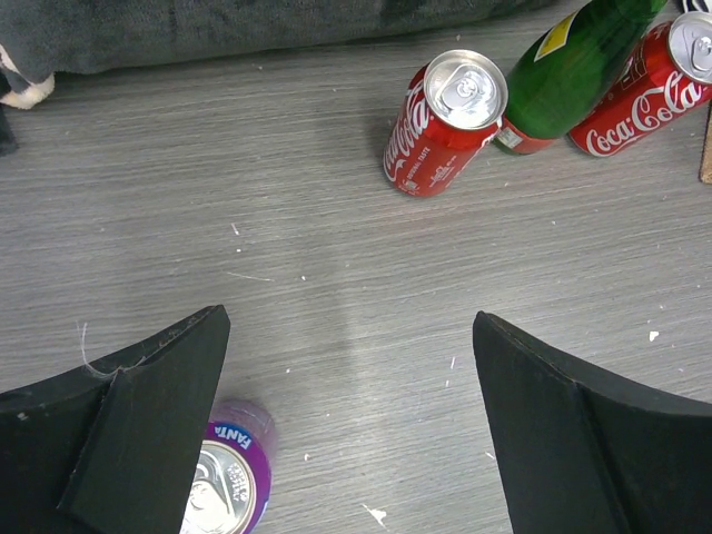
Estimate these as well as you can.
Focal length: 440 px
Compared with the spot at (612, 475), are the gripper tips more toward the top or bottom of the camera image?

Top.

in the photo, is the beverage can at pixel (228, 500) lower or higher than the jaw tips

Lower.

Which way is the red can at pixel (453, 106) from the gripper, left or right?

Right.

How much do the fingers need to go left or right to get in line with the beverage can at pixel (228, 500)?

6.0 cm left.

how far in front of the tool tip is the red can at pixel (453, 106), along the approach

16.0 cm.

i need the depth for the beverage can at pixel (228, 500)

21.1 cm.

